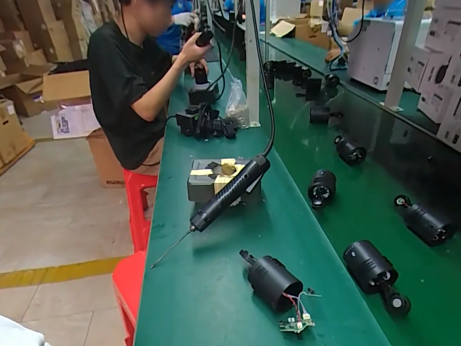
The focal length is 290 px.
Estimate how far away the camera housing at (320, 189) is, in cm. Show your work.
Edges: (321, 169), (321, 207)
Actual span across the line of sight ~ 8.5 cm
Apparent span = 207 - 169 = 38 px
Depth = focal length * actual span / apparent span = 290 * 8.5 / 38 = 64.9 cm
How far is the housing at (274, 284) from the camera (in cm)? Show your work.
Edges: (239, 252), (292, 304)
Actual span across the line of sight ~ 11.5 cm
Apparent span = sqrt((292 - 239)**2 + (304 - 252)**2) = 74 px
Depth = focal length * actual span / apparent span = 290 * 11.5 / 74 = 45.1 cm
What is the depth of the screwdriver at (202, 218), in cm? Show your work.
Edges: (152, 268), (266, 158)
Actual span across the line of sight ~ 30.0 cm
Apparent span = sqrt((266 - 152)**2 + (268 - 158)**2) = 158 px
Depth = focal length * actual span / apparent span = 290 * 30.0 / 158 = 55.1 cm
